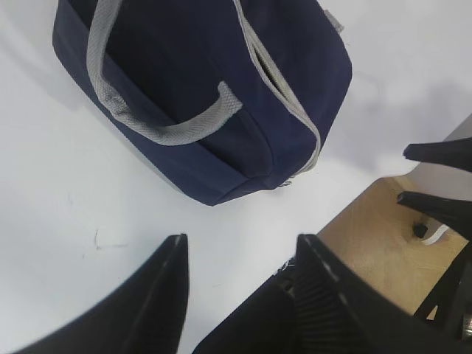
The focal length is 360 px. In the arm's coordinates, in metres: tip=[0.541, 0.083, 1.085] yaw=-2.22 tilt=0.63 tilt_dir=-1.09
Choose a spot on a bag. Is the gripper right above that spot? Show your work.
Bag: pixel (226, 90)
Spot straight below the gripper: (157, 243)
Offset right in the picture ≈ 0.016 m
Offset up in the picture ≈ 0.093 m
Picture right, in the arm's axes = (cos(yaw), sin(yaw)) = (cos(-2.22), sin(-2.22)) = (-0.605, -0.797)
Picture up, in the arm's axes = (-sin(yaw), cos(yaw)) = (0.797, -0.605)
Move = offset right * picture right + offset up * picture up = 0.016 * (-0.605, -0.797) + 0.093 * (0.797, -0.605) = (0.064, -0.069) m
Goal = tip + move = (0.541, 0.083) + (0.064, -0.069) = (0.605, 0.014) m
Distance to move = sqrt(0.064^2 + (-0.069)^2) = 0.094 m
Lined up (within 0.02 m)? 0.094 >= 0.02, so no
